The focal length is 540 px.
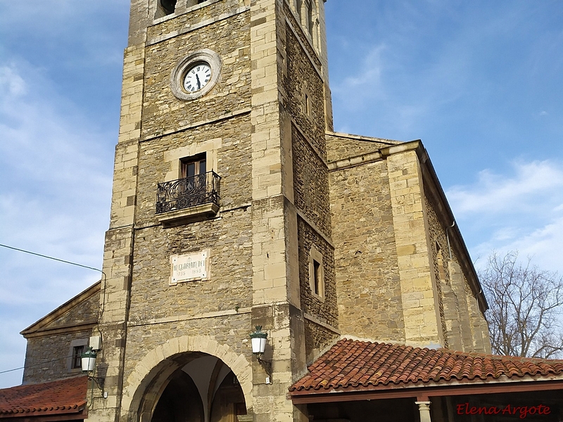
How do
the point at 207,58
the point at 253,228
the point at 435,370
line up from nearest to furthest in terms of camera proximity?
the point at 435,370 < the point at 253,228 < the point at 207,58

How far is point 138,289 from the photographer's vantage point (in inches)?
475

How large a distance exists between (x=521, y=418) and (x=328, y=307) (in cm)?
454

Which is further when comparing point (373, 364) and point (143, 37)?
point (143, 37)

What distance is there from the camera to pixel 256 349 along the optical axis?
9836 mm

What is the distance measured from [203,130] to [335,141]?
388 cm

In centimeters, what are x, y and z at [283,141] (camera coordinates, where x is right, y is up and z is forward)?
(4, 152, 1184)

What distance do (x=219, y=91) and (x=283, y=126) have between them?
205cm

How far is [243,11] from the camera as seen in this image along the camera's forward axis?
44.2 ft

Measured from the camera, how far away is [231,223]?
11609 mm

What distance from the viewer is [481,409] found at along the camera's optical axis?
36.0 ft

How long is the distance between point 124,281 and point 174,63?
18.5 feet

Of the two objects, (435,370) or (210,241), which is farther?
(210,241)

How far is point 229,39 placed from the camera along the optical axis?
13.4 metres

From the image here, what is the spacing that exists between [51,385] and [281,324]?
8.16m

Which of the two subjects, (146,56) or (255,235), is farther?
(146,56)

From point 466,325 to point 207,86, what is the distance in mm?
9859

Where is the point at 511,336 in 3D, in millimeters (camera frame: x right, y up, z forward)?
(12383, -6770, 29359)

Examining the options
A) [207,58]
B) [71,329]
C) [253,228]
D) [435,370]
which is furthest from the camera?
[71,329]

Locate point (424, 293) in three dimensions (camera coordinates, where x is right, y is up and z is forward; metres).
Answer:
(3.21, -1.86, 12.26)

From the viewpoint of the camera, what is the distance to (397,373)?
31.9ft

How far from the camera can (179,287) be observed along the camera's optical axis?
11.6m

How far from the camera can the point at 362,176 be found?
14062 millimetres
